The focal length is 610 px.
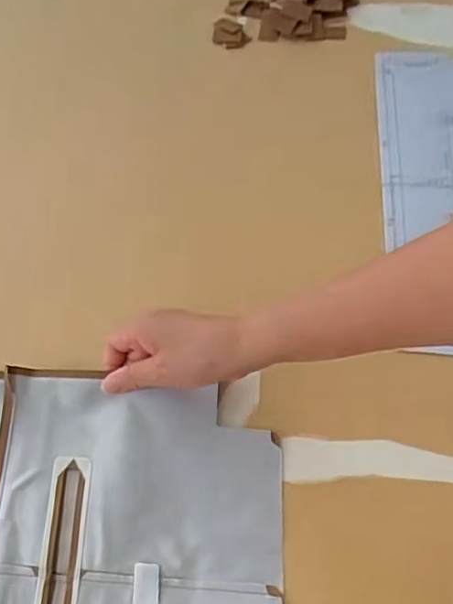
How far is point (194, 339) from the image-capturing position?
18.76 inches

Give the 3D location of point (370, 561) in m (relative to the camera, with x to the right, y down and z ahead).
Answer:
(0.111, 0.205, 0.466)

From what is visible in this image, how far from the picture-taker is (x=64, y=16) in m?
0.843

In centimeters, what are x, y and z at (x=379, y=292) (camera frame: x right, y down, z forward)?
(9.7, 0.0, 42.9)

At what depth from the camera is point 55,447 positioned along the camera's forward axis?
0.480m

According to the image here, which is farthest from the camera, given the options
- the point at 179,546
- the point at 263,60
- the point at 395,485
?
the point at 263,60

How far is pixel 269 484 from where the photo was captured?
48.3cm

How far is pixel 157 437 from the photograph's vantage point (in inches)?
19.12

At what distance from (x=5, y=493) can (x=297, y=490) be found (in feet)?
0.772

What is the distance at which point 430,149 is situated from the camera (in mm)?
686

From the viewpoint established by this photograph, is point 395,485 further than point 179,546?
Yes

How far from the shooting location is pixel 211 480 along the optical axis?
1.568 feet

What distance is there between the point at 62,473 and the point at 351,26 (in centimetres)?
58.5

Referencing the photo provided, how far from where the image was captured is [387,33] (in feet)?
2.546

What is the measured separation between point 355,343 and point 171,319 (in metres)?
0.140

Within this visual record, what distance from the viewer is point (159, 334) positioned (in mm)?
478

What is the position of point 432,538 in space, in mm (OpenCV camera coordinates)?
(159, 189, 479)

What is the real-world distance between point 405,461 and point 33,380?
1.039 ft

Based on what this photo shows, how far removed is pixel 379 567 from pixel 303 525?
0.064 meters

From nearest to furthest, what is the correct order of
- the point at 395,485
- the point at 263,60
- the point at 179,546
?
the point at 179,546, the point at 395,485, the point at 263,60

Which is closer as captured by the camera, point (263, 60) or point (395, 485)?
point (395, 485)

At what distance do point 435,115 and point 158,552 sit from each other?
1.734 feet
